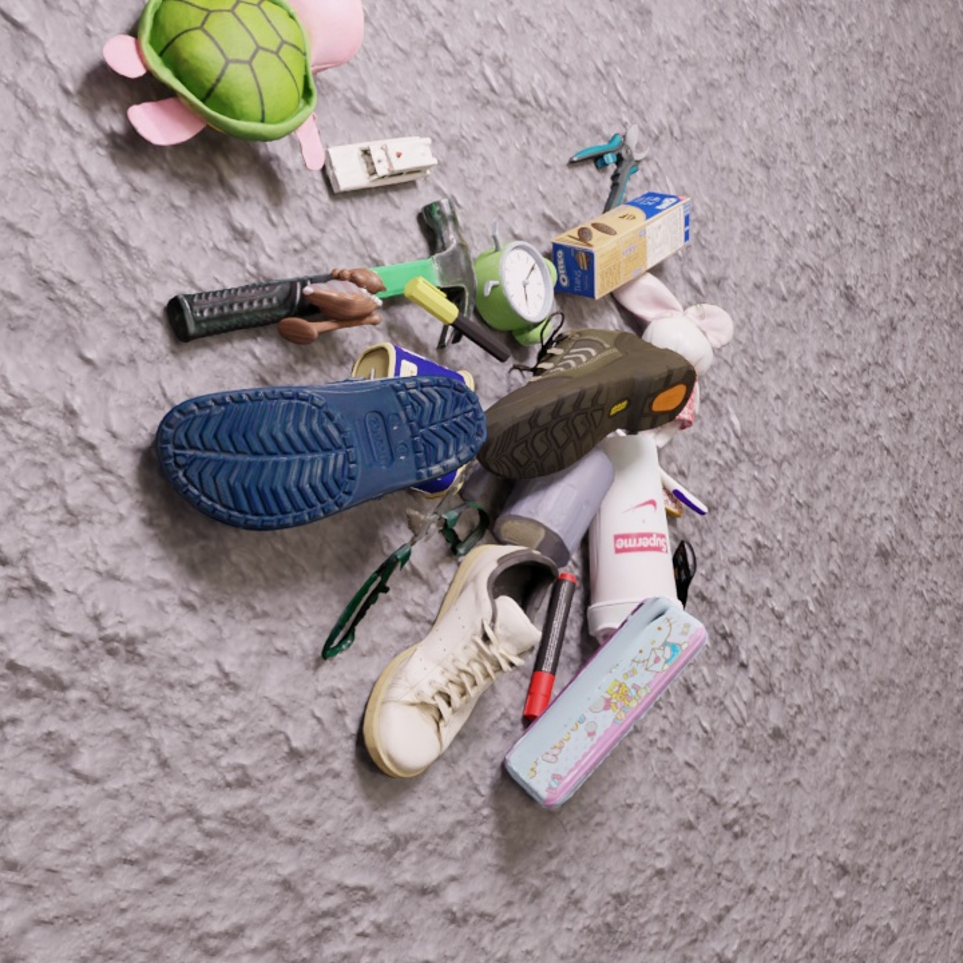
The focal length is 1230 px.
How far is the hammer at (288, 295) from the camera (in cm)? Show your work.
Edge pixels: (167, 303), (473, 277)
Actual size across the line of sight ~ 25.7 cm
Size in the image = sqrt((473 - 167)**2 + (303 - 277)**2) = 307 px
Depth = focal length * actual size / size in the image = 1230 * 25.7 / 307 = 103.0 cm
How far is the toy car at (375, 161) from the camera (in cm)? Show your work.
Edge pixels: (327, 172), (435, 156)
Actual size across the line of sight ~ 9.6 cm
Size in the image = sqrt((435 - 327)**2 + (172 - 156)**2) = 109 px
Depth = focal length * actual size / size in the image = 1230 * 9.6 / 109 = 108.3 cm
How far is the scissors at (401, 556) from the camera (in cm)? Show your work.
Edge pixels: (331, 630), (490, 491)
Actual size across the line of sight ~ 17.7 cm
Size in the image = sqrt((490 - 331)**2 + (630 - 491)**2) = 211 px
Depth = focal length * actual size / size in the image = 1230 * 17.7 / 211 = 103.2 cm
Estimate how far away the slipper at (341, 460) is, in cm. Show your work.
Edge pixels: (156, 458), (487, 433)
Actual size across the line of sight ~ 25.4 cm
Size in the image = sqrt((487 - 156)**2 + (458 - 433)**2) = 332 px
Depth = focal length * actual size / size in the image = 1230 * 25.4 / 332 = 94.1 cm
